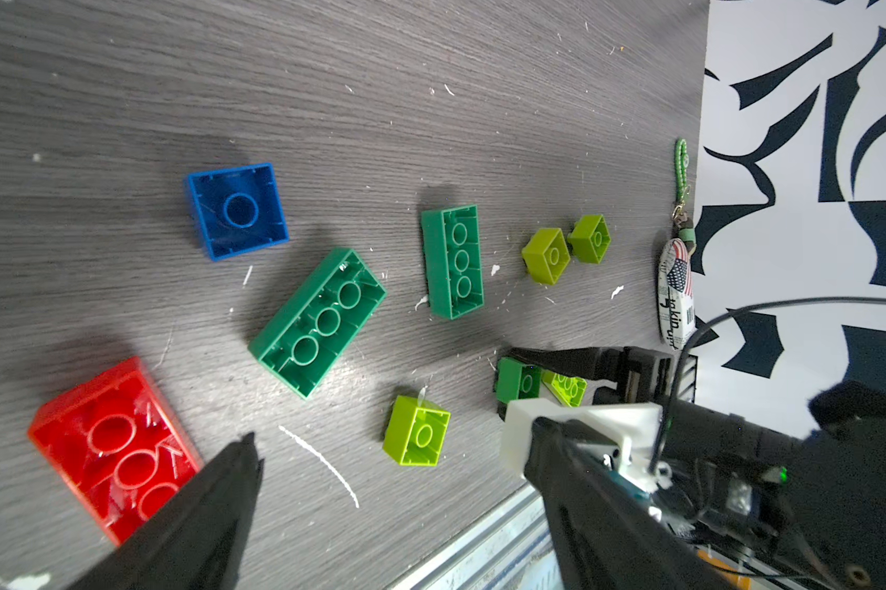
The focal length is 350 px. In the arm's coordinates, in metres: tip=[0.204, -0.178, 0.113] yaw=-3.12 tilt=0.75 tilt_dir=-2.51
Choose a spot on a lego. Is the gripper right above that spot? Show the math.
Lego: pixel (319, 323)
Going straight down, the gripper lands at: (286, 375)
Error right in the image ~ 0.018 m
Error up in the image ~ 0.020 m
Image right, in the arm's axes = (cos(yaw), sin(yaw)) = (cos(-3.12), sin(-3.12)) = (-1.000, -0.022)
Image up, in the arm's axes = (-sin(yaw), cos(yaw)) = (0.022, -1.000)
Move = error right * image right + error up * image up = 0.018 * (-1.000, -0.022) + 0.020 * (0.022, -1.000) = (-0.018, -0.020) m
Goal = tip + move = (0.204, -0.178) + (-0.018, -0.020) = (0.186, -0.198) m
Distance to move = sqrt((-0.018)**2 + (-0.020)**2) = 0.027 m
Lined up (within 0.02 m)? 0.027 >= 0.02, so no
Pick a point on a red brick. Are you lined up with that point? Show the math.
Red brick: pixel (114, 452)
Going straight down, the gripper lands at: (286, 375)
Error right in the image ~ -0.061 m
Error up in the image ~ -0.012 m
Image right, in the arm's axes = (cos(yaw), sin(yaw)) = (cos(-3.12), sin(-3.12)) = (-1.000, -0.022)
Image up, in the arm's axes = (-sin(yaw), cos(yaw)) = (0.022, -1.000)
Move = error right * image right + error up * image up = -0.061 * (-1.000, -0.022) + (-0.012) * (0.022, -1.000) = (0.061, 0.013) m
Goal = tip + move = (0.204, -0.178) + (0.061, 0.013) = (0.265, -0.165) m
Distance to move = sqrt(0.061**2 + 0.013**2) = 0.062 m
Lined up (within 0.02 m)? 0.062 >= 0.02, so no
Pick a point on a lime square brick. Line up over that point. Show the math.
Lime square brick: pixel (416, 431)
Going straight down, the gripper lands at: (286, 375)
Error right in the image ~ 0.079 m
Error up in the image ~ -0.050 m
Image right, in the arm's axes = (cos(yaw), sin(yaw)) = (cos(-3.12), sin(-3.12)) = (-1.000, -0.022)
Image up, in the arm's axes = (-sin(yaw), cos(yaw)) = (0.022, -1.000)
Move = error right * image right + error up * image up = 0.079 * (-1.000, -0.022) + (-0.050) * (0.022, -1.000) = (-0.080, 0.048) m
Goal = tip + move = (0.204, -0.178) + (-0.080, 0.048) = (0.124, -0.130) m
Distance to move = sqrt((-0.080)**2 + 0.048**2) = 0.093 m
Lined up already (within 0.02 m)? 0.093 >= 0.02, so no
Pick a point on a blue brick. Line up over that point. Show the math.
Blue brick: pixel (238, 211)
Going straight down, the gripper lands at: (286, 375)
Error right in the image ~ -0.019 m
Error up in the image ~ 0.068 m
Image right, in the arm's axes = (cos(yaw), sin(yaw)) = (cos(-3.12), sin(-3.12)) = (-1.000, -0.022)
Image up, in the arm's axes = (-sin(yaw), cos(yaw)) = (0.022, -1.000)
Move = error right * image right + error up * image up = -0.019 * (-1.000, -0.022) + 0.068 * (0.022, -1.000) = (0.020, -0.068) m
Goal = tip + move = (0.204, -0.178) + (0.020, -0.068) = (0.224, -0.246) m
Distance to move = sqrt(0.020**2 + (-0.068)**2) = 0.071 m
Lined up already (within 0.02 m)? 0.071 >= 0.02, so no
